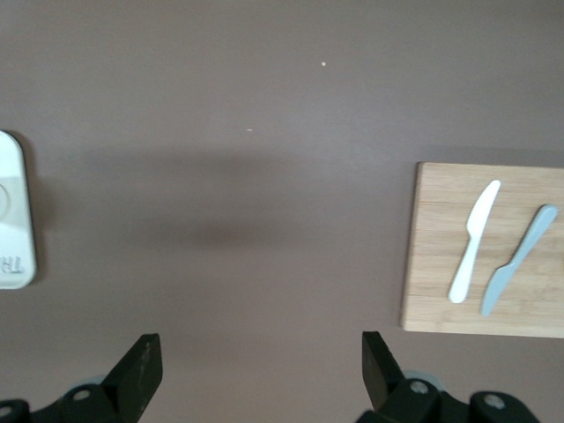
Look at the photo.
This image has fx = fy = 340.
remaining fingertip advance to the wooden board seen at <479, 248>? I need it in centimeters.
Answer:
roughly 29.2 cm
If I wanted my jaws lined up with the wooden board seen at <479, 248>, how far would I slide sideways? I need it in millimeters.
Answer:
279 mm to the right
